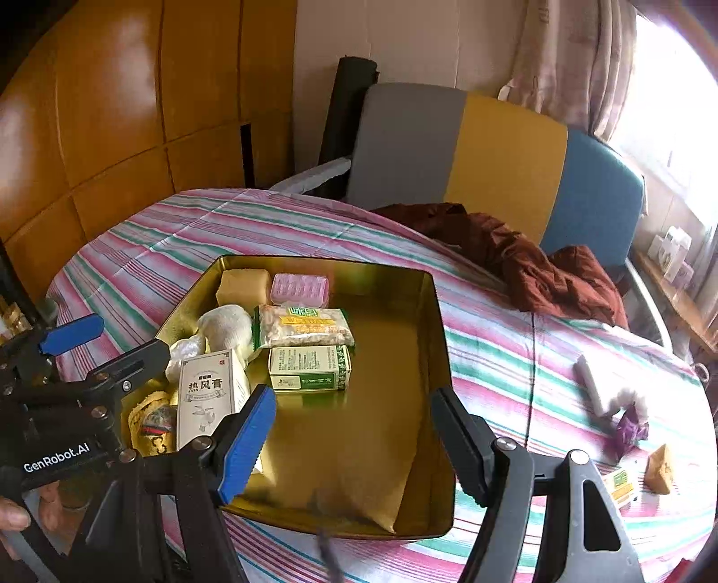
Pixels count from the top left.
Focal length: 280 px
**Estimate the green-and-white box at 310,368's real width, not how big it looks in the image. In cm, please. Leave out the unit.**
4.2

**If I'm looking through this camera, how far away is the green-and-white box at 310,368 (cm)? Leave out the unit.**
22.9

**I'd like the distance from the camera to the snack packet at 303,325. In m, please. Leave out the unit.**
0.262

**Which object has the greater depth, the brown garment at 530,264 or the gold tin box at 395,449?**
brown garment

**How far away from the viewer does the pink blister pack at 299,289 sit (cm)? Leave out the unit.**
31.0

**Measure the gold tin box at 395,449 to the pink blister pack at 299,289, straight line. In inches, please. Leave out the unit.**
7.8

